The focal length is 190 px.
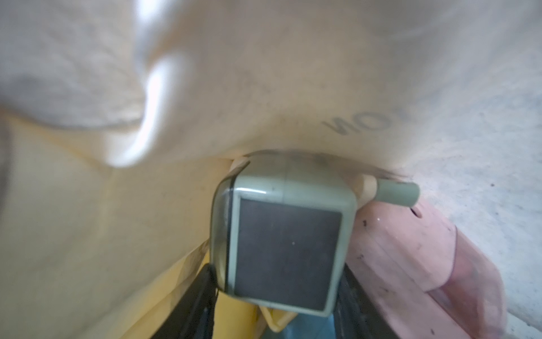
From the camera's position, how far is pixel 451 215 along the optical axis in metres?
0.128

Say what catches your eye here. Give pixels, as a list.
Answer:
- mint pencil sharpener (281,235)
- pink sharpener (411,257)

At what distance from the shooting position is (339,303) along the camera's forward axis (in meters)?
0.078

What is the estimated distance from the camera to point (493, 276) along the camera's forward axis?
122 millimetres

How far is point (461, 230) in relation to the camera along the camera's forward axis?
12.8cm

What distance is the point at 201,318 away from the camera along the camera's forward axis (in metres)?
0.077

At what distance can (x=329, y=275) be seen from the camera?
0.076 m

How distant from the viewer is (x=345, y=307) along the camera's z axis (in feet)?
0.236

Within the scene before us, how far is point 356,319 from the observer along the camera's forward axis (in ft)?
0.208

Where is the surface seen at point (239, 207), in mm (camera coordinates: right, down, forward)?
(-12, 14, 74)
